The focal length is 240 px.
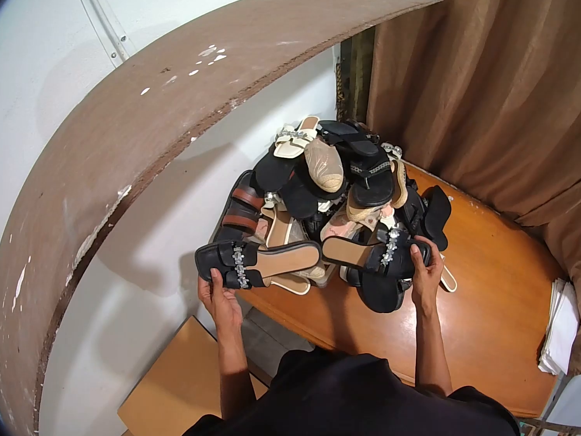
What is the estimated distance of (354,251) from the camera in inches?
19.82

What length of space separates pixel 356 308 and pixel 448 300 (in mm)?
326

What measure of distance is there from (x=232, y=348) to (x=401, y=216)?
1.975 ft

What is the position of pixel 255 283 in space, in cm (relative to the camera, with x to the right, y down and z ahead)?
(-6.6, 12.3, 44.0)

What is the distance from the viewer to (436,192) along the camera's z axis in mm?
749

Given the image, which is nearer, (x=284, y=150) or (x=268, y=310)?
(x=284, y=150)

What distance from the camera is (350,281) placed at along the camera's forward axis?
0.73 meters

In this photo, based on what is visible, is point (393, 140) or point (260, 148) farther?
point (393, 140)

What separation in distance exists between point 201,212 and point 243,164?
178 mm

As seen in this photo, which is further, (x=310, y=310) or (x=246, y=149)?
(x=310, y=310)

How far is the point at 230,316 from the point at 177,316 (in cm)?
47.3

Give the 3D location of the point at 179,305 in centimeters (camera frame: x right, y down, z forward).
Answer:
(-39.6, 30.6, 74.3)

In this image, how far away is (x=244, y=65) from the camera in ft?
0.43

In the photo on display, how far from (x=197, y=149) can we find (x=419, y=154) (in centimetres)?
77.4

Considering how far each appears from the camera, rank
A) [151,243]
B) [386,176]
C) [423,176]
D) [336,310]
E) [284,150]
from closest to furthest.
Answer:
[151,243], [386,176], [284,150], [336,310], [423,176]

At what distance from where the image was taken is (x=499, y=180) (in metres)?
0.61

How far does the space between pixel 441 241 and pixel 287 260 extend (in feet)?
1.77

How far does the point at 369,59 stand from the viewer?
23.85 inches

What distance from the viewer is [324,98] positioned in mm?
768

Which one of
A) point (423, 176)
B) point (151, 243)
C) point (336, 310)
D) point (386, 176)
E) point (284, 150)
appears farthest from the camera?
point (423, 176)

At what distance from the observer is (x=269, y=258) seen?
1.504 ft

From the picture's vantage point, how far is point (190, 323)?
788 mm

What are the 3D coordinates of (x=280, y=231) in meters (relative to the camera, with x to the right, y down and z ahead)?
(-0.028, 0.038, 0.659)
